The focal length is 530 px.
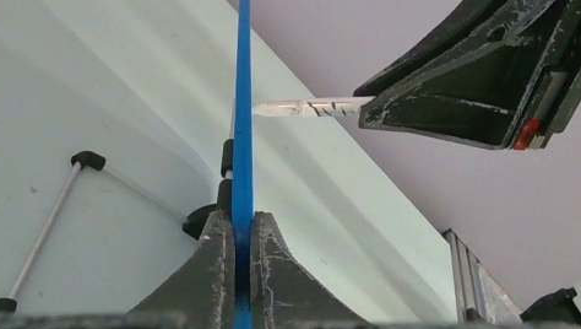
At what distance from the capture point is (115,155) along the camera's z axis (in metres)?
0.406

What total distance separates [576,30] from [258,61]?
0.560 meters

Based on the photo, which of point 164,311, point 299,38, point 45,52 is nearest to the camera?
point 164,311

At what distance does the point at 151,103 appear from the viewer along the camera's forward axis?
0.490 meters

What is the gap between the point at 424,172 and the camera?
92.8 cm

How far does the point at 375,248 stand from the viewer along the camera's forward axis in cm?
67.3

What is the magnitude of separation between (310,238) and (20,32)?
0.338 metres

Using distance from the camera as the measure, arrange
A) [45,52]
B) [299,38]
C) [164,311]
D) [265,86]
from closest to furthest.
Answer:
[164,311], [45,52], [265,86], [299,38]

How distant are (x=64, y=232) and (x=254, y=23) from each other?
2.068 feet

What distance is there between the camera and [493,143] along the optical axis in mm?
297

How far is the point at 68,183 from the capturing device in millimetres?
347

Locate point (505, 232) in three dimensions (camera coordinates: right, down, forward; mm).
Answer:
(371, 118, 944)

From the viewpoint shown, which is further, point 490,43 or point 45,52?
point 45,52

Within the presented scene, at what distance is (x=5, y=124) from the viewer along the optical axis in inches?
13.38

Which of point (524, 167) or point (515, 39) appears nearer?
point (515, 39)

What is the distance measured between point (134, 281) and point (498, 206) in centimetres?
74.4

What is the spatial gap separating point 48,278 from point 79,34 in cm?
26.0

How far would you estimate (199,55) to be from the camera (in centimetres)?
63.6

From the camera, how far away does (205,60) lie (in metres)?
0.642

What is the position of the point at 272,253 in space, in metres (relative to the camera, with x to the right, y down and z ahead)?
(-0.004, 0.018, 0.108)

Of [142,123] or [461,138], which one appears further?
[142,123]

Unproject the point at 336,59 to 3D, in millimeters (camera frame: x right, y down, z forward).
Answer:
(74, -174, 878)

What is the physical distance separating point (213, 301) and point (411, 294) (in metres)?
0.621
